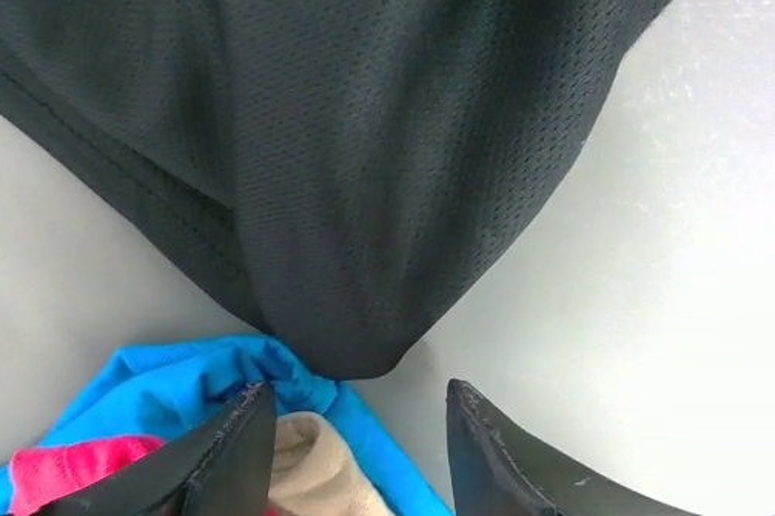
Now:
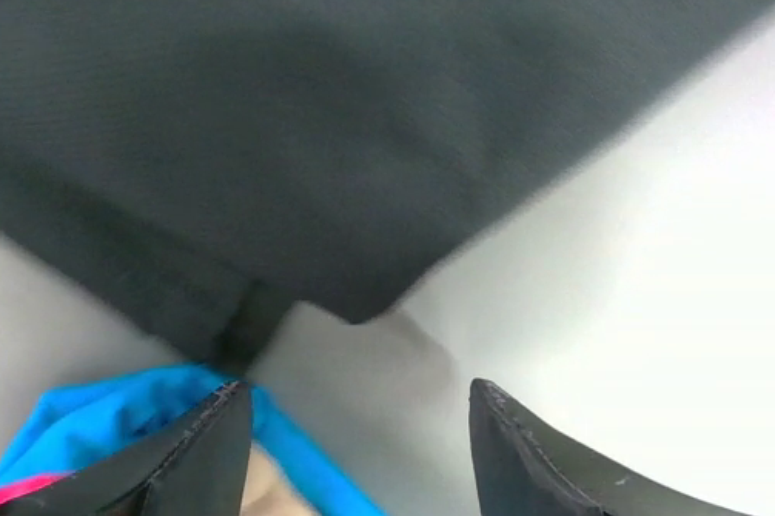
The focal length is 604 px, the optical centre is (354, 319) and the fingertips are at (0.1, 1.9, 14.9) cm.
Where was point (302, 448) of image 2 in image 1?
[370, 428]
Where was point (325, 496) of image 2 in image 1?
[387, 479]
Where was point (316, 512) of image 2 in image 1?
[378, 495]
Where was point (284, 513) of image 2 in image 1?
[351, 495]
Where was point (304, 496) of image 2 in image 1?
[368, 479]
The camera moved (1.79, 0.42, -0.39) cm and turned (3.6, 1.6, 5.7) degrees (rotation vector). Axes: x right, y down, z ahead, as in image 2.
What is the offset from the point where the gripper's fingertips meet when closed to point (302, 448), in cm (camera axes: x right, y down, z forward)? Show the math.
Match in image 1: (370, 428)
Lens distortion: small
Corrected for the turn = (370, 428) rotated by (-3.6, -1.6, -5.7) degrees = (366, 466)
Shift in x = 366 - 302 = 64 px
Pixels from centre = 366 - 354 = 12 px
Depth = (focal length * move right - pixels from centre * move ahead) / shift = (604 * 1.79 - 12 * (-0.39)) / 64 = (1081.16 - (-4.68)) / 64 = 1085.84 / 64 = 17.0 cm
Right of the camera = (x - centre x) * depth / focal length = (302 - 354) * 17.0 / 604 = -1.5 cm
Down from the camera = (y - centre y) * depth / focal length = (448 - 319) * 17.0 / 604 = 3.6 cm
Offset = (right, down, depth) - fingertips = (-1.5, 3.6, 17.0) - (0.1, 1.9, 14.9) = (-1.6, 1.7, 2.1) cm
Between the fingers? no
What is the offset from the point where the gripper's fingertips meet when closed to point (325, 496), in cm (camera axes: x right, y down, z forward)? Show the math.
Match in image 1: (387, 479)
Lens distortion: small
Corrected for the turn = (387, 479) rotated by (-3.6, -1.6, -5.7) degrees = (388, 517)
Shift in x = 388 - 325 = 63 px
Pixels from centre = 388 - 354 = 34 px
Depth = (focal length * move right - pixels from centre * move ahead) / shift = (604 * 1.79 - 34 * (-0.39)) / 63 = (1081.16 - (-13.26)) / 63 = 1094.42 / 63 = 17.4 cm
Right of the camera = (x - centre x) * depth / focal length = (325 - 354) * 17.4 / 604 = -0.8 cm
Down from the camera = (y - centre y) * depth / focal length = (496 - 319) * 17.4 / 604 = 5.1 cm
Offset = (right, down, depth) - fingertips = (-0.8, 5.1, 17.4) - (0.1, 1.9, 14.9) = (-0.9, 3.2, 2.5) cm
Between the fingers? no
